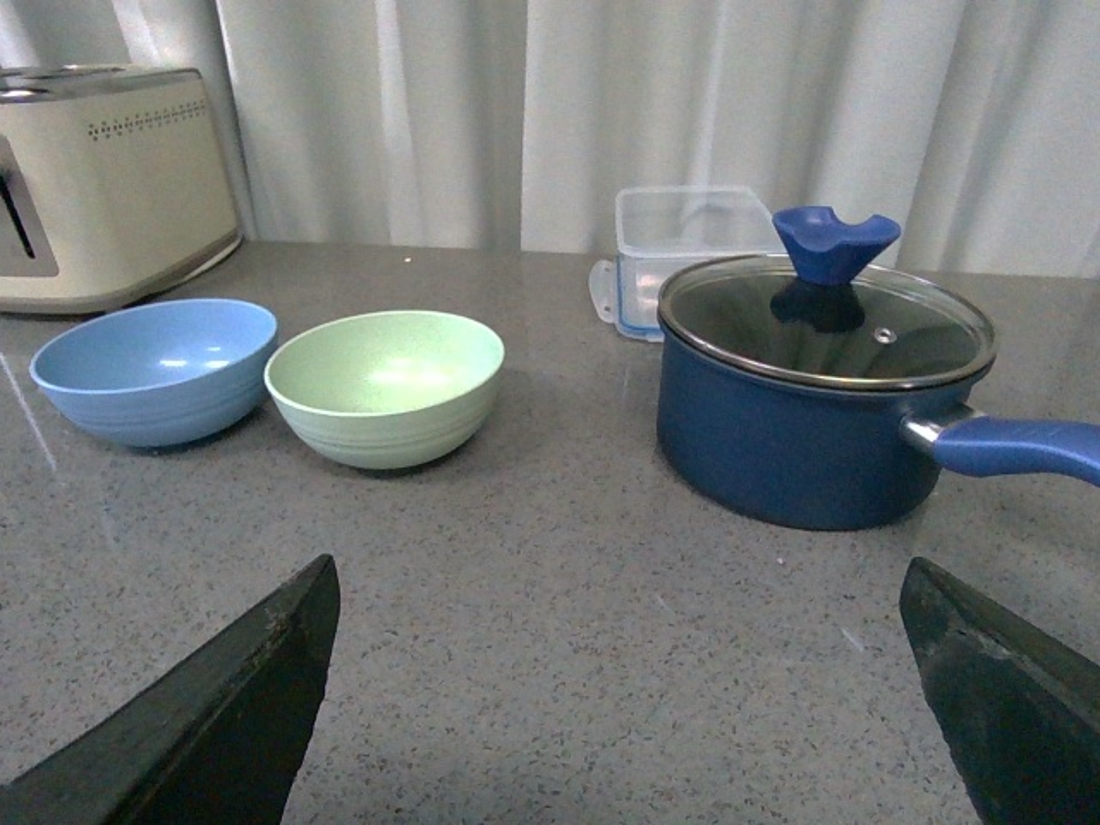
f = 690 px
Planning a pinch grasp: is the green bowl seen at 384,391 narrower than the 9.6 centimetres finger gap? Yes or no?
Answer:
no
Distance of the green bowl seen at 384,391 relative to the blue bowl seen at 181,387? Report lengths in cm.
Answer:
Around 11.9 centimetres.
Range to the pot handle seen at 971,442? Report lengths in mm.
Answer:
I'd estimate 277 millimetres.
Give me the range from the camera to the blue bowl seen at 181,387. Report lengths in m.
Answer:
It's about 0.369 metres away.
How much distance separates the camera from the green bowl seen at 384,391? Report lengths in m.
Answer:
Roughly 0.443 metres from the viewpoint.
